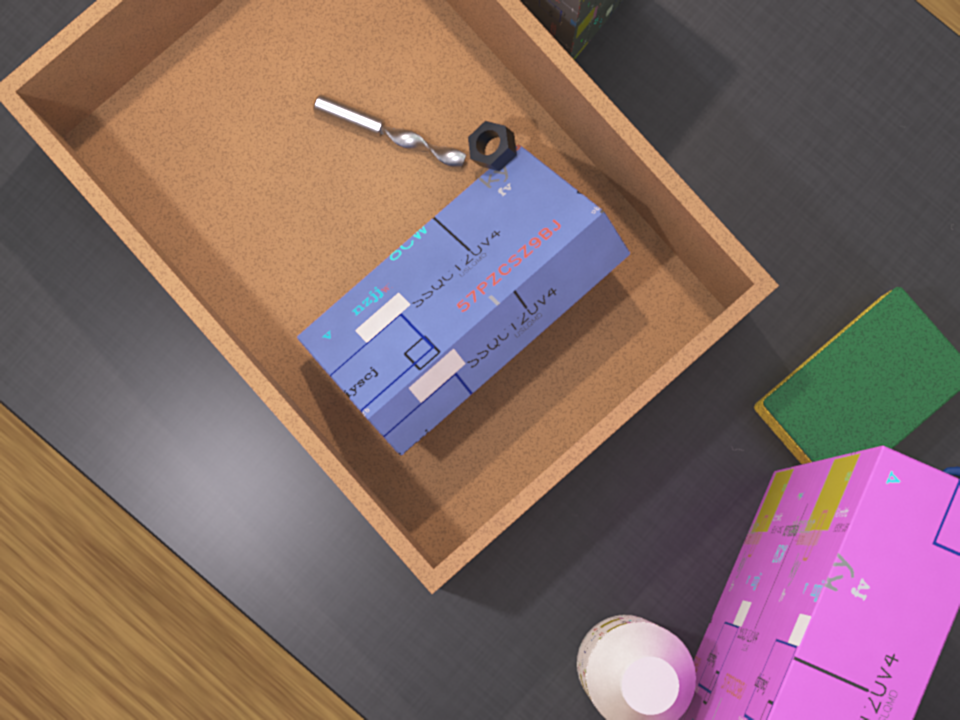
- the nut at (482, 141) z distance from camera (m): 1.102
- the box at (463, 297) distance from lens (m): 1.048
- 3D dist the bottle at (636, 670) to the nut at (482, 141) (m): 0.347
- distance between the sponge at (865, 384) and the box at (463, 297) (m): 0.251
